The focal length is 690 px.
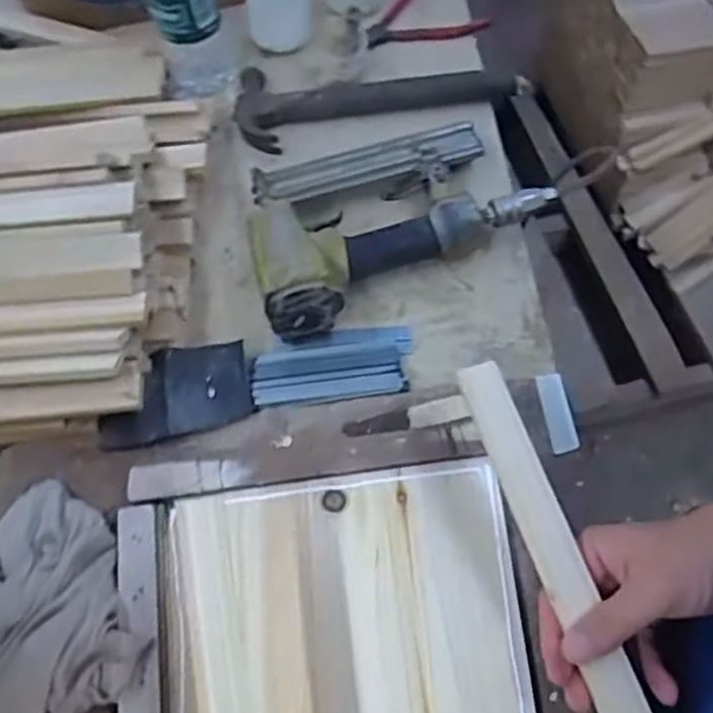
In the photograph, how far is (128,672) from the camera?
447mm

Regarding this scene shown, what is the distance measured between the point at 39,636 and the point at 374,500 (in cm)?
23.1

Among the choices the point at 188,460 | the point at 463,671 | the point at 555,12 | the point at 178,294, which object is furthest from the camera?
the point at 555,12

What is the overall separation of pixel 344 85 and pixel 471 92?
0.413 ft

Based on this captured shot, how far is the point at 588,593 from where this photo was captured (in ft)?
1.355

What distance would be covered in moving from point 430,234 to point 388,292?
6.1 cm

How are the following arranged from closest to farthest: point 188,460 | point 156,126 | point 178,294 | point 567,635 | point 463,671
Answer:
point 567,635, point 463,671, point 188,460, point 178,294, point 156,126

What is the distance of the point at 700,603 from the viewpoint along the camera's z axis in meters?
0.383

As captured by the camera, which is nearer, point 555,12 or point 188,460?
point 188,460

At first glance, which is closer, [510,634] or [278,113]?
[510,634]

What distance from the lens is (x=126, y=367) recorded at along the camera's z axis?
20.80 inches

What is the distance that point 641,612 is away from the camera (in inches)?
15.15

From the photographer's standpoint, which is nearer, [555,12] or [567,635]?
[567,635]

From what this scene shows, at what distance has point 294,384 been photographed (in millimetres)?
547

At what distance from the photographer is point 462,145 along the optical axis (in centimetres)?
62.1

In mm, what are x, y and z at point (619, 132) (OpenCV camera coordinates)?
(477, -406, 1239)

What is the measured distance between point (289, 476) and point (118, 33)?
0.536m

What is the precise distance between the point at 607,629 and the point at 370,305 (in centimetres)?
31.0

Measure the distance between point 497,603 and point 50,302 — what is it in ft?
1.292

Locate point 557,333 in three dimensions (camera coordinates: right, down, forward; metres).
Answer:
(0.364, -0.042, 1.242)

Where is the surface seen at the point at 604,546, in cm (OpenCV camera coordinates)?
(15.2, 11.6, 42.0)

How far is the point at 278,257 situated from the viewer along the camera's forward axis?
1.792 feet

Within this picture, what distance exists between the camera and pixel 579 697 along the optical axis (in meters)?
0.402
